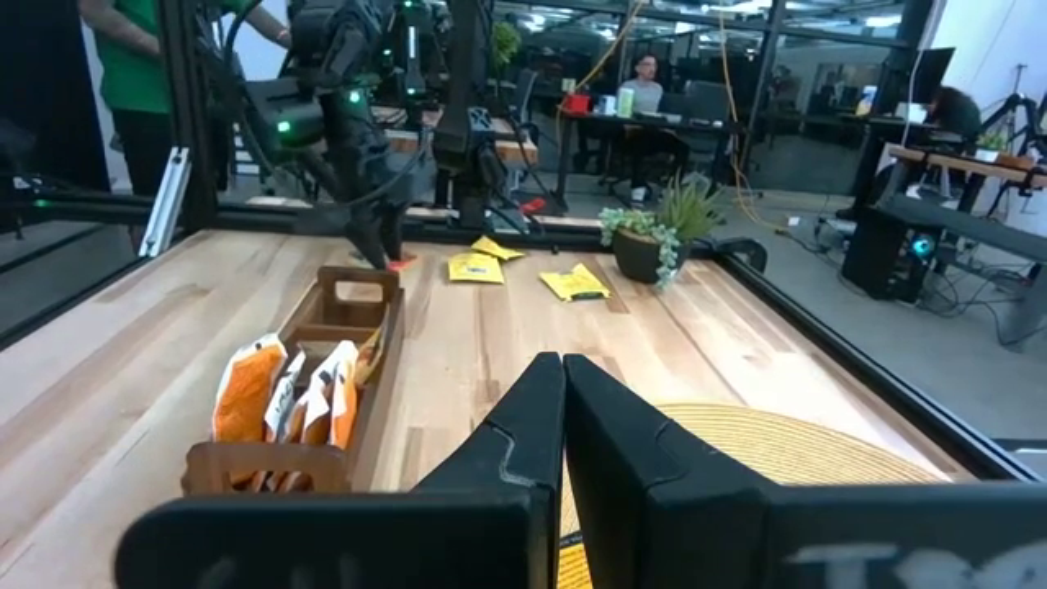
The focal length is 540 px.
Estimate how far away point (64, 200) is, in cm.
72.3
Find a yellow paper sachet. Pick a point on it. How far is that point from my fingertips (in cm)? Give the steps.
Where the fingertips would meet: pixel (572, 384), depth ~ 10.9 cm
Yellow paper sachet: pixel (470, 267), depth ~ 65.2 cm
Ahead = object depth - fingertip depth = 65.2 - 10.9 = 54.3 cm
Right of the fingertips ~ -7.2 cm
Down from the fingertips ~ -5.0 cm
Distance = sqrt(ahead**2 + right**2 + down**2) = sqrt(54.3**2 + (-7.2)**2 + (-5.0)**2) = 55.0 cm
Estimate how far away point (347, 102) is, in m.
0.521
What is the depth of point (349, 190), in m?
0.549
